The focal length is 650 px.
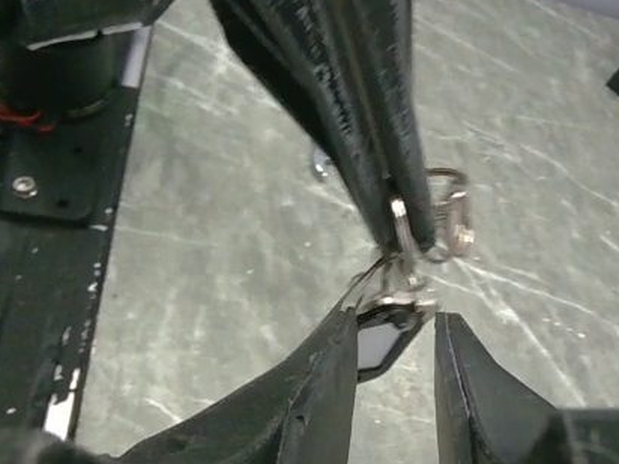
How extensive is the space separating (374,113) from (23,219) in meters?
0.319

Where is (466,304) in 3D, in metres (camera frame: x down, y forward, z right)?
(0.050, 0.442, 0.109)

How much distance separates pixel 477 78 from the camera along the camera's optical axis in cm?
57.7

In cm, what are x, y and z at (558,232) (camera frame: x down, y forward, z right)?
(0.0, 50.0, 20.0)

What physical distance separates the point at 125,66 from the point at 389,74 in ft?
1.273

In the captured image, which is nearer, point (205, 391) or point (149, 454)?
point (149, 454)

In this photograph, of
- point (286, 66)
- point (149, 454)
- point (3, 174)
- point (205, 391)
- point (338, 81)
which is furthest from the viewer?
point (3, 174)

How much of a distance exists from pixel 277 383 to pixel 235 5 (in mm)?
95

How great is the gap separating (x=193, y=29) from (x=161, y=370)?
27.3 cm

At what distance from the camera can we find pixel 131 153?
1.468 feet

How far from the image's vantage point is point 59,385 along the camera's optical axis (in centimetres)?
35.8

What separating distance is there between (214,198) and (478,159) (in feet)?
0.713

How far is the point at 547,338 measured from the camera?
443mm

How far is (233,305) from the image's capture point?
0.405 meters

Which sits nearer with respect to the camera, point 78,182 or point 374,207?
point 374,207

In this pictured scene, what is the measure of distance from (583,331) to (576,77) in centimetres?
28.8

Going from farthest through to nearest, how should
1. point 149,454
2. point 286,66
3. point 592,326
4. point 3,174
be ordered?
point 592,326 → point 3,174 → point 286,66 → point 149,454

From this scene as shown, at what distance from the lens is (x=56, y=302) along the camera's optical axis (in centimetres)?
38.1

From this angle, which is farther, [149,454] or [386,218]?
[386,218]

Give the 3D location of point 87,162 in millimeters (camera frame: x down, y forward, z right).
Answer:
(-42, 425, -132)

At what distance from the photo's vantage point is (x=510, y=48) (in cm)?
61.5

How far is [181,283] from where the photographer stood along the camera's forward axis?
0.405 metres

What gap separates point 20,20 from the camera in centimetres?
34.4
